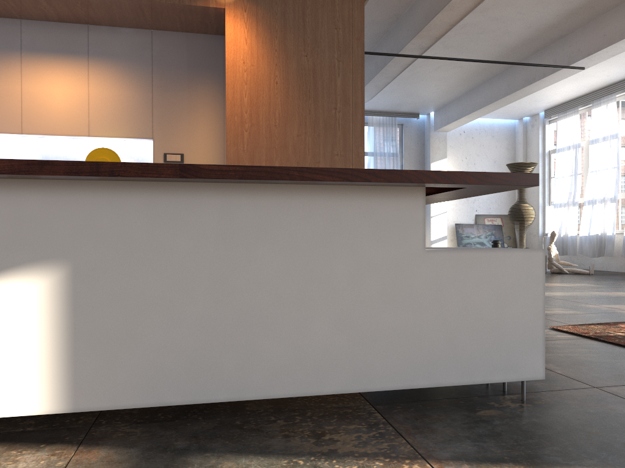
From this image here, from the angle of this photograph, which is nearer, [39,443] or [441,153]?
[39,443]

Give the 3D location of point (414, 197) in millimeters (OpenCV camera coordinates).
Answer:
(311, -191, 2141)

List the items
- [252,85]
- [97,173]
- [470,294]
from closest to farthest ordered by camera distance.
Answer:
[97,173] < [470,294] < [252,85]

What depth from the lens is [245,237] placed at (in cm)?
199

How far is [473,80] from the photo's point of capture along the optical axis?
11051 mm

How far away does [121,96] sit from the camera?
4.38 m

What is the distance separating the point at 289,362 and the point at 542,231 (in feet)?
43.5

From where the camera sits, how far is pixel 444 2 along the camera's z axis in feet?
21.2

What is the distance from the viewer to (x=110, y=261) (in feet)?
6.20

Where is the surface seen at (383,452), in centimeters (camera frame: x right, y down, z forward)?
(16, 68, 178)

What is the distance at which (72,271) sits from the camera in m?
1.86

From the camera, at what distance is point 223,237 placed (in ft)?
6.48

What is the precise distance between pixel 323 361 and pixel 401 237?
0.57 meters

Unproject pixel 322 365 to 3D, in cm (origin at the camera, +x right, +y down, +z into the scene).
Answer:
(-5, 46, 206)

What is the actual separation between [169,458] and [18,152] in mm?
3692

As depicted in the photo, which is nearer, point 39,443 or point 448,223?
point 39,443

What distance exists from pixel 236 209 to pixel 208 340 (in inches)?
19.2

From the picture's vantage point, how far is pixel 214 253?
1969 mm

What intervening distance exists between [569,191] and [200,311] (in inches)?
491

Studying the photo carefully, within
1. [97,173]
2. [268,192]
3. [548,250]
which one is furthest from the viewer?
[548,250]

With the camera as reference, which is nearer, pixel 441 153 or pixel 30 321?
pixel 30 321

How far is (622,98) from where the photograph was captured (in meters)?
11.5

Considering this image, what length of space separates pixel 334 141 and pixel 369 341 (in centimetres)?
243
